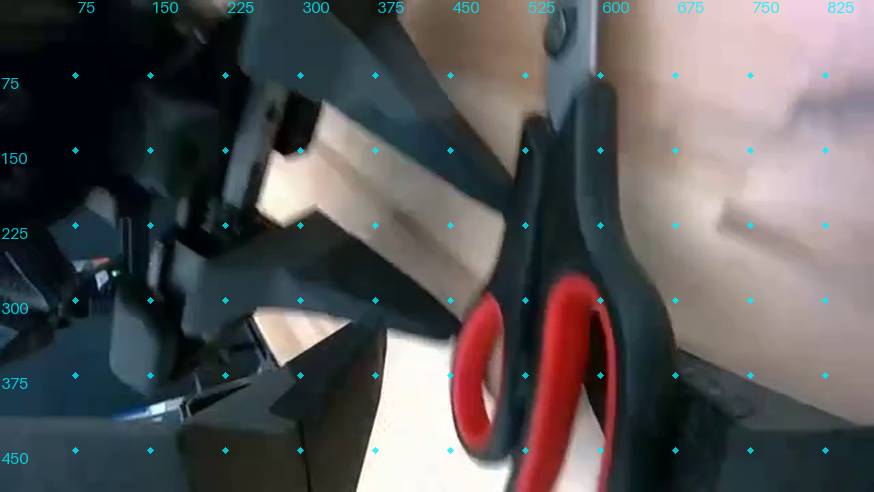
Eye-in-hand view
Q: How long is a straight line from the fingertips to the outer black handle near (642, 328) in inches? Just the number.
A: 1.8
